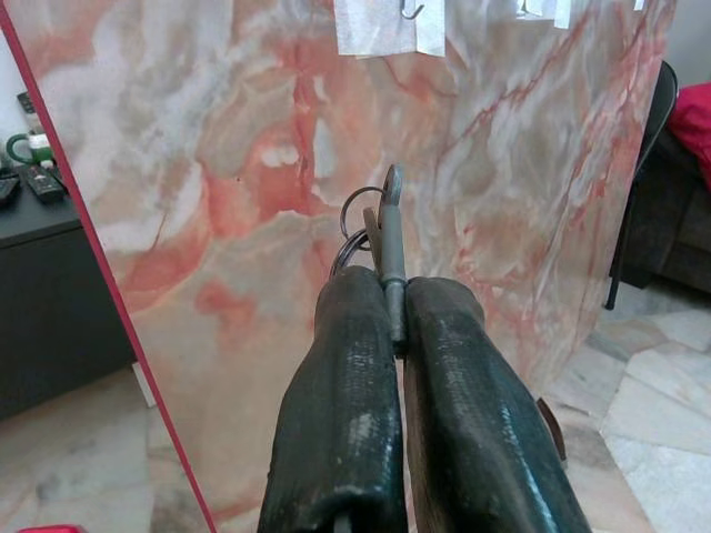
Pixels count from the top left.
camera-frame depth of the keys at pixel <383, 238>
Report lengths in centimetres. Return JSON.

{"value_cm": 11.3}

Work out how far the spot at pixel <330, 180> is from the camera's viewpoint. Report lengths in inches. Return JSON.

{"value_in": 11.1}

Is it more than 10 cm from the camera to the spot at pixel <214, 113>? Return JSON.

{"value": true}

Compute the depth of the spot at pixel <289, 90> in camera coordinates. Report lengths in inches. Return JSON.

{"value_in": 9.5}

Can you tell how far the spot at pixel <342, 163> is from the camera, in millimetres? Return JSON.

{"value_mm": 284}

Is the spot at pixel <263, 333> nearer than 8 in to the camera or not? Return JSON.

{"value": false}

